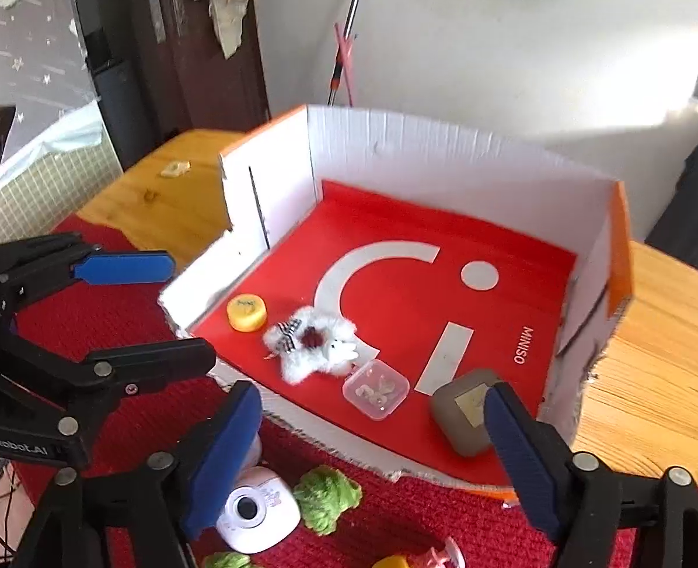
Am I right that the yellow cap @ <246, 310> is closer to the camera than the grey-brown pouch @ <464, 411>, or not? Nope.
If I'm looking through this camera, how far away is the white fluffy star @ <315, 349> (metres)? About 0.236 m.
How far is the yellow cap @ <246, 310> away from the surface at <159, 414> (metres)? About 0.106 m.
